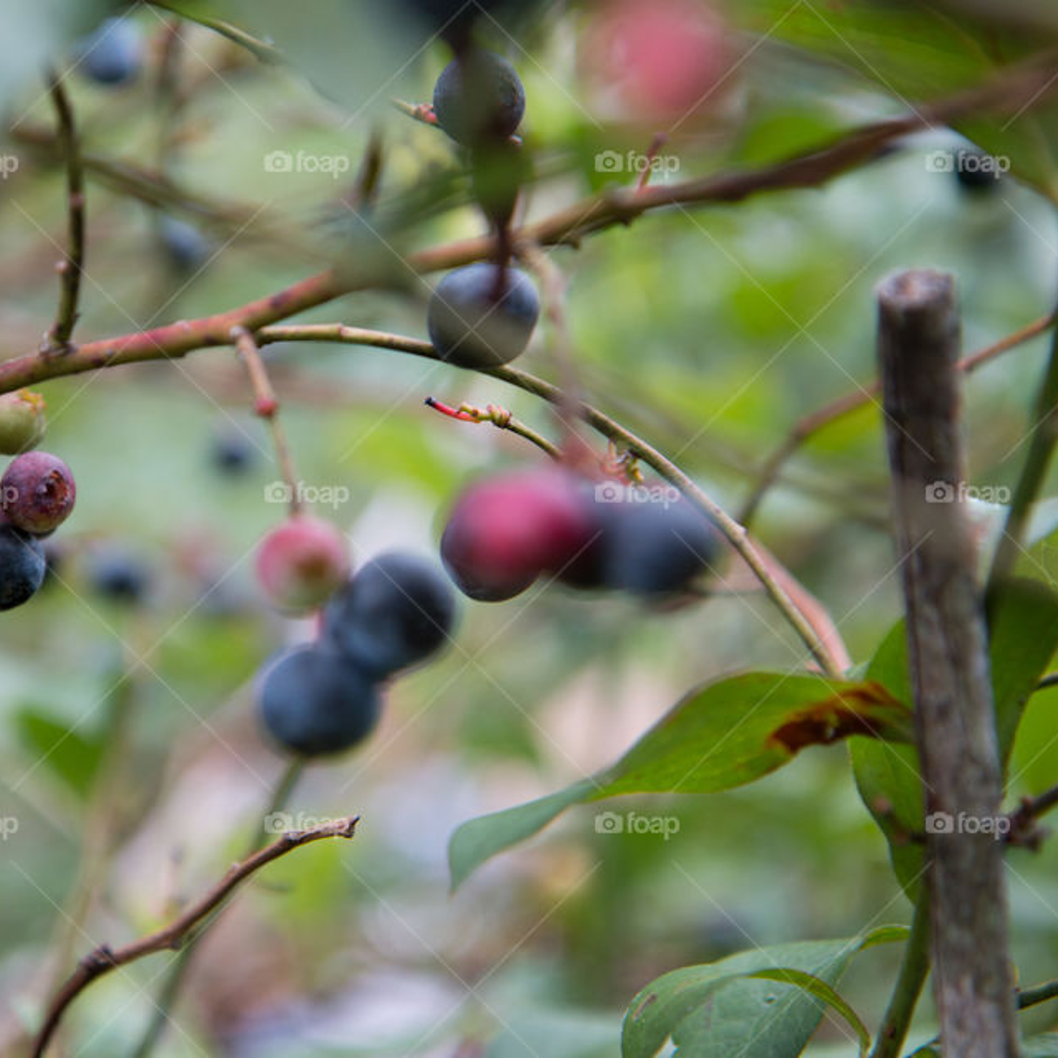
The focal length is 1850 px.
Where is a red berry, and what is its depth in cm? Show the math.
Position in the image: (514, 533)
Edges: (445, 569), (584, 495)
Span in the image = √((584 − 445)² + (569 − 495)²) = 157 px
Actual span ≈ 1.4 cm
Depth = focal length × actual span ÷ span in the image = 1850 × 1.4 ÷ 157 = 16.5 cm
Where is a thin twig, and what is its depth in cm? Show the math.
Position in the image: (73, 222)
Edges: (57, 73), (66, 347)
Span in the image = √((66 − 57)² + (347 − 73)²) = 274 px
Actual span ≈ 2.7 cm
Depth = focal length × actual span ÷ span in the image = 1850 × 2.7 ÷ 274 = 18.2 cm
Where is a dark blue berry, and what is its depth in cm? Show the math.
Position in the image: (316, 701)
Edges: (258, 686), (377, 716)
Span in the image = √((377 − 258)² + (716 − 686)²) = 123 px
Actual span ≈ 1.4 cm
Depth = focal length × actual span ÷ span in the image = 1850 × 1.4 ÷ 123 = 21.1 cm
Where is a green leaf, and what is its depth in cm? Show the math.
Position in the image: (705, 749)
Edges: (450, 845), (880, 686)
Span in the image = √((880 − 450)² + (845 − 686)²) = 458 px
Actual span ≈ 4.4 cm
Depth = focal length × actual span ÷ span in the image = 1850 × 4.4 ÷ 458 = 17.8 cm
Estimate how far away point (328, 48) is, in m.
0.13
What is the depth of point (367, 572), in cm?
19.9
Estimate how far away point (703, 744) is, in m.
0.18
